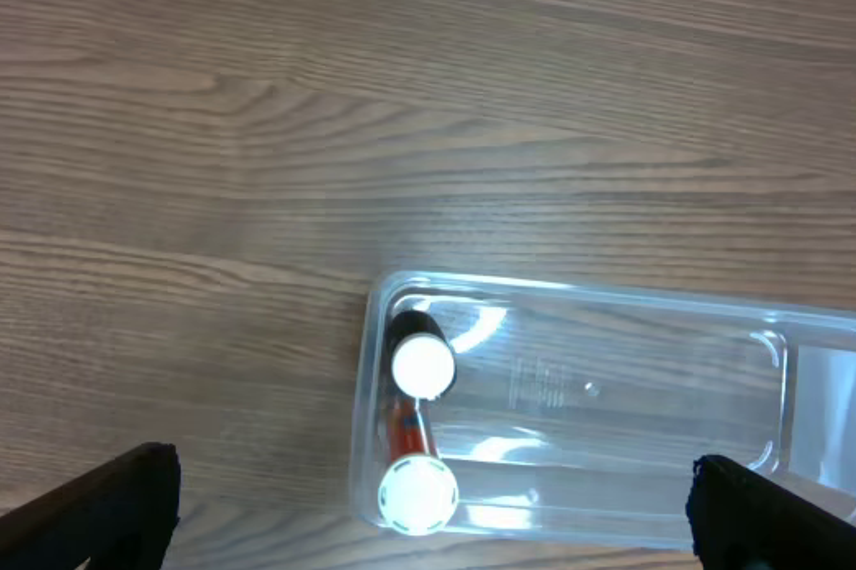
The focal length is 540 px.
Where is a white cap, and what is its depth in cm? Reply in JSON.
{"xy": [418, 487], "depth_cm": 17.9}
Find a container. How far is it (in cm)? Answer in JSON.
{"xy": [621, 381], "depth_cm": 37.9}
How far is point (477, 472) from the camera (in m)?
0.367
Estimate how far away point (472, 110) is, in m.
0.374
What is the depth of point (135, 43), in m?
0.353
